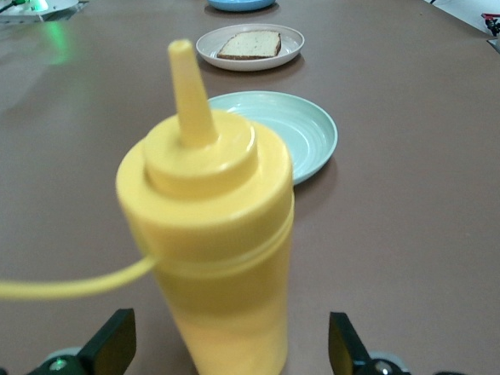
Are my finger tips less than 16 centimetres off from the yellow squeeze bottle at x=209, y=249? Yes.
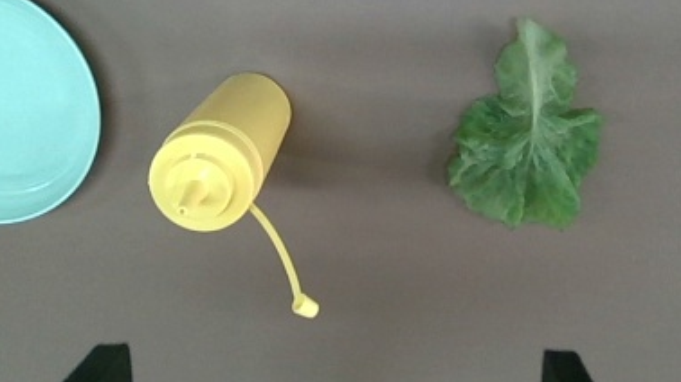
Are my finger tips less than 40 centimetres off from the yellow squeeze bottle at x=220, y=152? Yes.
